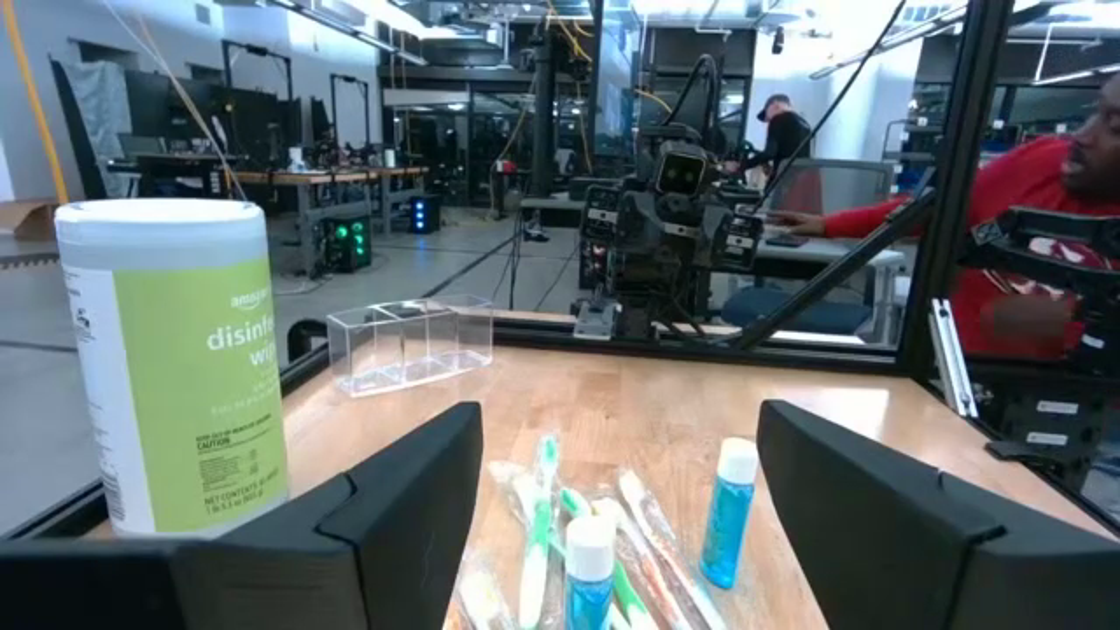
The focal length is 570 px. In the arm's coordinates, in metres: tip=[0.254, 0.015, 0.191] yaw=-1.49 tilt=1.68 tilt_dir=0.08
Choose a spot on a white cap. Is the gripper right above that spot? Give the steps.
White cap: pixel (588, 562)
Going straight down, the gripper lands: below the picture
Offset right in the picture ≈ 0.004 m
Offset up in the picture ≈ 0.115 m
Picture right, in the arm's axes = (cos(yaw), sin(yaw)) = (cos(-1.49), sin(-1.49)) = (0.081, -0.997)
Picture up, in the arm's axes = (-sin(yaw), cos(yaw)) = (0.997, 0.081)
Move = offset right * picture right + offset up * picture up = 0.004 * (0.081, -0.997) + 0.115 * (0.997, 0.081) = (0.115, 0.005) m
Target = tip + move = (0.254, 0.015) + (0.115, 0.005) = (0.369, 0.020) m
Length of the move = sqrt(0.115^2 + 0.005^2) = 0.115 m
Lined up (within 0.02 m)? 0.115 >= 0.02, so no
